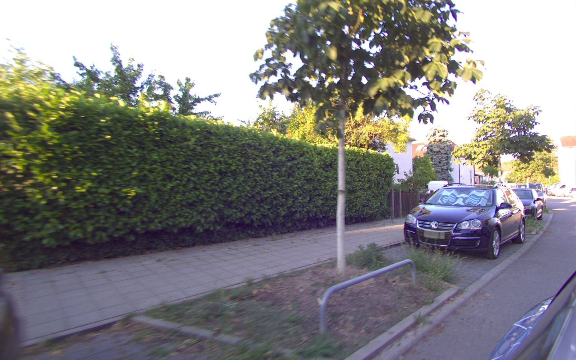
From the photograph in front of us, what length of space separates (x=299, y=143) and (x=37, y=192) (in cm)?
555

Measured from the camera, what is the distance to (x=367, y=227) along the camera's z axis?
30.5ft

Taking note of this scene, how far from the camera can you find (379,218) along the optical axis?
12070 mm

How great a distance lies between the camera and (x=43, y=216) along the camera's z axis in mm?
4499

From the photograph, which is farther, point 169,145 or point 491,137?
point 491,137

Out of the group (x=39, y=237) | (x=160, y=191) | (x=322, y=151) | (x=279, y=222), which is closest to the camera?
(x=39, y=237)

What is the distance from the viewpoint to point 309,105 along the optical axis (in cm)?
414

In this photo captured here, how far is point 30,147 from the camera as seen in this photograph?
4.28 meters

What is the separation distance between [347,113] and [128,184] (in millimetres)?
3872

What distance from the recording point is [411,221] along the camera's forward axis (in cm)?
643

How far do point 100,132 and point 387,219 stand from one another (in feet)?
34.3

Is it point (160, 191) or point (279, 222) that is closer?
point (160, 191)

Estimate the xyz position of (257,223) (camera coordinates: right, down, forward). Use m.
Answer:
(-0.67, 1.10, 7.35)

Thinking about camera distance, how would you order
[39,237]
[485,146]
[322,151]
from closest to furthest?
[39,237], [322,151], [485,146]

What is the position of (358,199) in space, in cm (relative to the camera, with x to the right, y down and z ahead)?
(248, 75, 995)

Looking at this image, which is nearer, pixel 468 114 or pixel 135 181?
pixel 135 181

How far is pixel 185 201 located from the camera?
19.5 feet

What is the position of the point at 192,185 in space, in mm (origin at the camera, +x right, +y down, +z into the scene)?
(-1828, 164, 5947)

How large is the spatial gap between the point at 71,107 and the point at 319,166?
19.4 feet

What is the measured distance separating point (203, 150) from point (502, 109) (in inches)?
391

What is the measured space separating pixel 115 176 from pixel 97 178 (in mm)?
252

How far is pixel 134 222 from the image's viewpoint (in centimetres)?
532

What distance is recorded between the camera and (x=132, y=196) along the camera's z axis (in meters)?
5.26
